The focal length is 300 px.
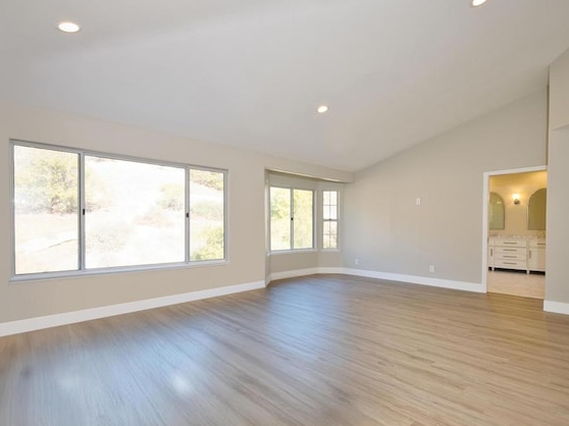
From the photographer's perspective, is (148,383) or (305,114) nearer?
(148,383)

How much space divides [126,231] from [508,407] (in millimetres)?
4395

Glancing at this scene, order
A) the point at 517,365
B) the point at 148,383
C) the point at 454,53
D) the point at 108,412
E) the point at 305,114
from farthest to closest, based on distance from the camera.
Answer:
the point at 305,114 → the point at 454,53 → the point at 517,365 → the point at 148,383 → the point at 108,412

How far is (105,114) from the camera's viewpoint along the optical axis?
369 cm

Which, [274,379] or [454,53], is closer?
[274,379]

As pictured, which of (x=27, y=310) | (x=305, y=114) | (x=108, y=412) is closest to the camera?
(x=108, y=412)

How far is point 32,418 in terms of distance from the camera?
176 cm

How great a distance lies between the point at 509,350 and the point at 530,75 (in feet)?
13.2

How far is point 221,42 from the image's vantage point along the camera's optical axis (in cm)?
291

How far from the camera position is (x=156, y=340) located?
3008mm

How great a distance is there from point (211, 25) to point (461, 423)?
11.7 ft

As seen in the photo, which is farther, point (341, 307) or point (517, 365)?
point (341, 307)

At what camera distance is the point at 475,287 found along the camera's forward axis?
5551mm

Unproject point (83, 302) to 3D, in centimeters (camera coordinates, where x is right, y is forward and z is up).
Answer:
(-253, 358, -112)

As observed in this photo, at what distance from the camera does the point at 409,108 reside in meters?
4.94

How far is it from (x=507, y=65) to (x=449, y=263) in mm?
3427

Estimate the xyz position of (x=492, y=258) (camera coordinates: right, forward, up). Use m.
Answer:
(5.33, 7.82, -1.18)

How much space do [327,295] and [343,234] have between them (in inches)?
102

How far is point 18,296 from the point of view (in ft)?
10.4

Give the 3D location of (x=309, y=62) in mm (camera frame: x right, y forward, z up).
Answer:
(276, 3436, 1704)

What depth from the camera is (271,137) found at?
5.03m

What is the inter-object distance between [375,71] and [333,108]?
2.76ft

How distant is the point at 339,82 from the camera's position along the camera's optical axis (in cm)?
388
